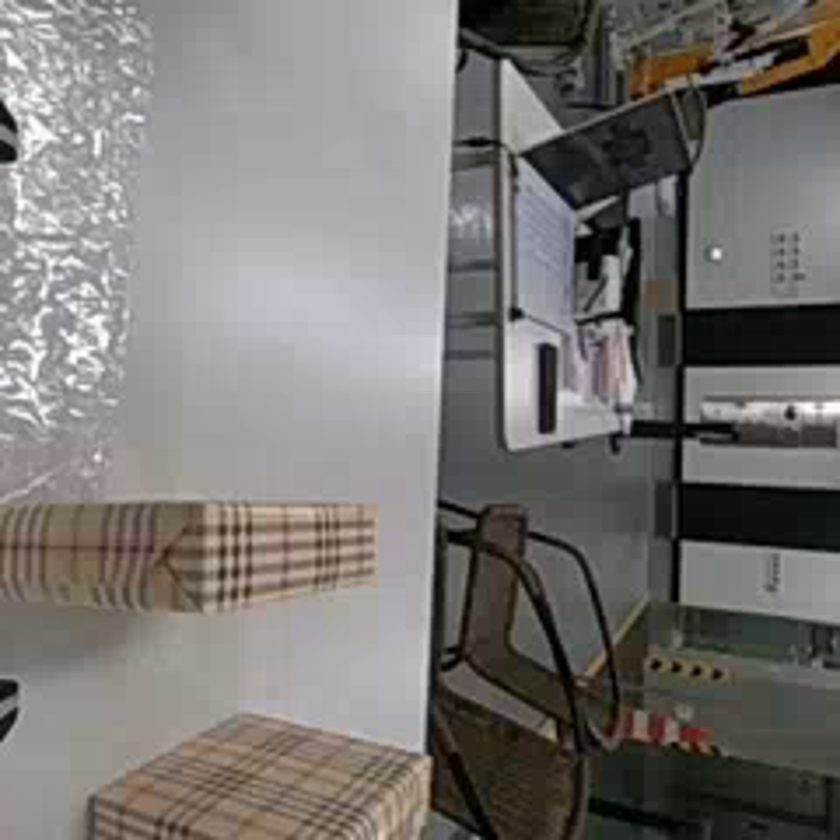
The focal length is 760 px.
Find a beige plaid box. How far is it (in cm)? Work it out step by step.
Pixel: (267, 778)
Edges: (124, 777), (428, 777)
Size in the image = 428 - 124 = 304 px
True size ~ 13.1 cm
Distance = focal length * true size / size in the image = 760 * 13.1 / 304 = 32.8 cm
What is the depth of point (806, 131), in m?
8.365
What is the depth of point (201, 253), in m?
0.368
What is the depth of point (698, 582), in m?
9.177
